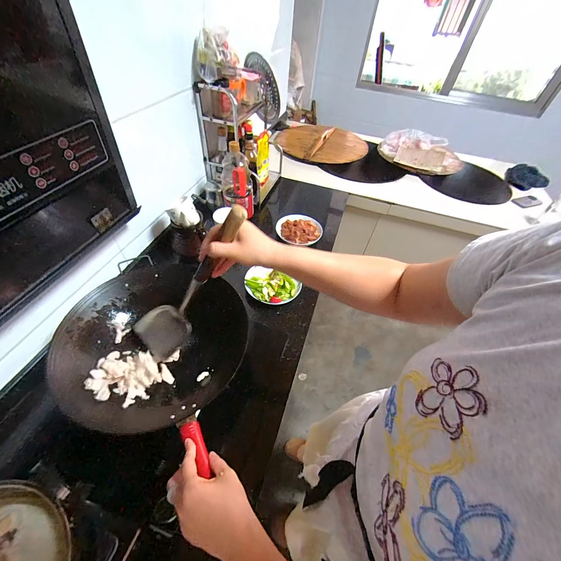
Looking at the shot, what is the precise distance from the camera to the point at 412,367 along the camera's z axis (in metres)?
0.29

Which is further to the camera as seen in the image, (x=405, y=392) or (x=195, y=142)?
(x=195, y=142)

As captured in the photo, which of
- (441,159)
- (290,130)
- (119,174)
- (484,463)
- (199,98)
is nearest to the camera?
(484,463)

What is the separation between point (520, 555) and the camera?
14.7cm

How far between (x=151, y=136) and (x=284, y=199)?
704 mm

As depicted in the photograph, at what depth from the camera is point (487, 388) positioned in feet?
0.67

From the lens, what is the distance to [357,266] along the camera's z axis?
16.74 inches

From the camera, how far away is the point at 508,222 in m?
1.24

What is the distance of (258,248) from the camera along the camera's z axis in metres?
0.40

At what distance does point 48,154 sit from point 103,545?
26.06 inches

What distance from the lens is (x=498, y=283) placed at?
247 millimetres

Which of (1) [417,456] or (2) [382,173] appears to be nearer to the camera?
(1) [417,456]

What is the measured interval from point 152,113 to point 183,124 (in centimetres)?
9.7

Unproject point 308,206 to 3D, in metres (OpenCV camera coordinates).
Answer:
(0.151, -0.404, 1.418)

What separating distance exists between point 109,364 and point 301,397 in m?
1.10

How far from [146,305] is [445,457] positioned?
63.9 centimetres

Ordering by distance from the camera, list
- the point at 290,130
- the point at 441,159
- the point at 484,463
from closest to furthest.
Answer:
the point at 484,463
the point at 441,159
the point at 290,130

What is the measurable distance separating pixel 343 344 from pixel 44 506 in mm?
1402

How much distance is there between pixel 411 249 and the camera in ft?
4.64

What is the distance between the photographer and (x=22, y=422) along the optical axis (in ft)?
1.68

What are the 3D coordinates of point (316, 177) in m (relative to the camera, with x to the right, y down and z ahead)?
(0.193, -0.551, 1.395)

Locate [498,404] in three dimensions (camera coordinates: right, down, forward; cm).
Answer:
(16.2, 9.3, 19.3)

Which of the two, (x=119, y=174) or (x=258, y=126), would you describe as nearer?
(x=119, y=174)
